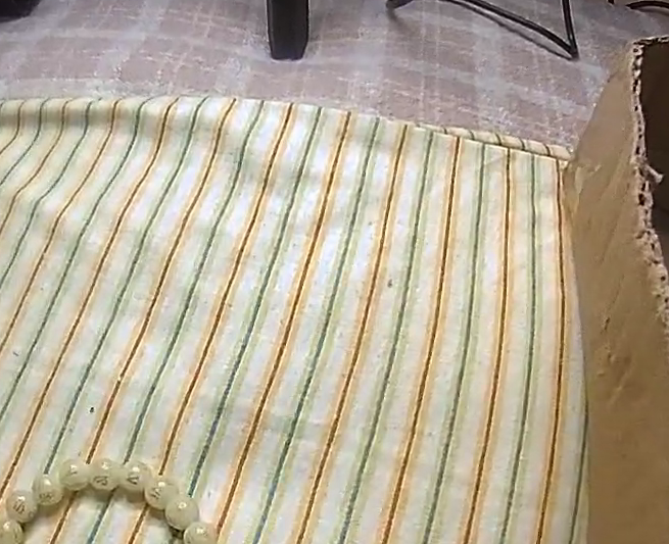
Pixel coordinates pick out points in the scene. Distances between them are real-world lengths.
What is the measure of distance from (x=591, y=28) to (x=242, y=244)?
0.225m

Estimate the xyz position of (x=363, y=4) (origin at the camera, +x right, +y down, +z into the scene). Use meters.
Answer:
(0.019, -0.122, 0.268)

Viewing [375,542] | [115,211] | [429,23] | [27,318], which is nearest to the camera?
[375,542]

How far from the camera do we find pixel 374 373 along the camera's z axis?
156 millimetres

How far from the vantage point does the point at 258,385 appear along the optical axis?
5.98 inches

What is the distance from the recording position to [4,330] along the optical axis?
15.5 cm

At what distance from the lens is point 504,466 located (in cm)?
14.5

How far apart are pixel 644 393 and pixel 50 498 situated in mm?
132

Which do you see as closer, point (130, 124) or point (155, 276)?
point (155, 276)

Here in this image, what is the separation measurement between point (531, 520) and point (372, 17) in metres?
0.210

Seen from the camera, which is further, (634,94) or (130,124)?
(130,124)

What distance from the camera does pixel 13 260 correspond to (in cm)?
16.8

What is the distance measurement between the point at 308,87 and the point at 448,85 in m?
0.054

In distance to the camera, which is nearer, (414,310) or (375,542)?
(375,542)

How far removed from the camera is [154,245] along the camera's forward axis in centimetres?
17.4

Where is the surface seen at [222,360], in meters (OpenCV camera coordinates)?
(-0.028, 0.022, 0.155)

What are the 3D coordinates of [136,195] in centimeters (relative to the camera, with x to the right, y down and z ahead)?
(-5.8, -2.5, 18.4)

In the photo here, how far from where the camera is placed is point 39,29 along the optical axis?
24.8 cm

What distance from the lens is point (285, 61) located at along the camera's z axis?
23.7 centimetres

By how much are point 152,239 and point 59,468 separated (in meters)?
0.071

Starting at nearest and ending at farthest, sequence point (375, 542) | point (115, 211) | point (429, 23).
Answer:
point (375, 542), point (115, 211), point (429, 23)

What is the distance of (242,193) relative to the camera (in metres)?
0.186

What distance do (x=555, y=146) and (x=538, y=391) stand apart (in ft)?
0.328
